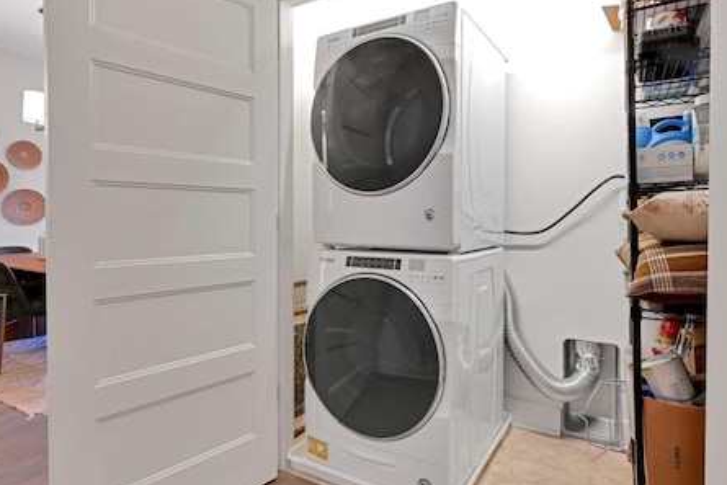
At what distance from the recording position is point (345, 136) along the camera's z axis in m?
1.73

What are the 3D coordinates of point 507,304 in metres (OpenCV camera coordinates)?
(0.70, 0.30, 2.16)

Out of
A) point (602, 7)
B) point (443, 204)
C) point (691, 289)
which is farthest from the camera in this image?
point (602, 7)

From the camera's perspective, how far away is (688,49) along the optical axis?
130 cm

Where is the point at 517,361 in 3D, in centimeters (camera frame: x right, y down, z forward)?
(73, 56, 211)

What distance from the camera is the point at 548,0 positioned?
2107 millimetres

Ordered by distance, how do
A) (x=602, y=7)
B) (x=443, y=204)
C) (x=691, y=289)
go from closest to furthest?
(x=691, y=289) < (x=443, y=204) < (x=602, y=7)

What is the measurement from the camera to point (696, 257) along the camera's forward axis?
1124 mm

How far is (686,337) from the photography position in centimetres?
144

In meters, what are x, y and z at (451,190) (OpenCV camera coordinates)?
(0.30, -0.17, 1.49)

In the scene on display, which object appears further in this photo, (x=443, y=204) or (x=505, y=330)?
(x=505, y=330)

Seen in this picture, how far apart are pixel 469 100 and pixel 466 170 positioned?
0.26 meters

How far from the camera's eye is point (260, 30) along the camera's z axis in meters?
1.70

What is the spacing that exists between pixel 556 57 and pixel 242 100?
1471 mm

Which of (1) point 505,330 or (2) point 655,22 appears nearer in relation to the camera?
(2) point 655,22

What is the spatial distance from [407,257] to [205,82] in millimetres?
904

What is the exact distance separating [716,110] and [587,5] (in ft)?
4.45

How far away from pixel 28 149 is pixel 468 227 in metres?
5.32

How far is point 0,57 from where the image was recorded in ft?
15.9

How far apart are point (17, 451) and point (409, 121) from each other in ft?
7.47

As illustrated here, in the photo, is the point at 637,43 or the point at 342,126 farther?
the point at 342,126

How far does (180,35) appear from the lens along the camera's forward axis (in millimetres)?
1477

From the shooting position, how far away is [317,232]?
5.98 ft
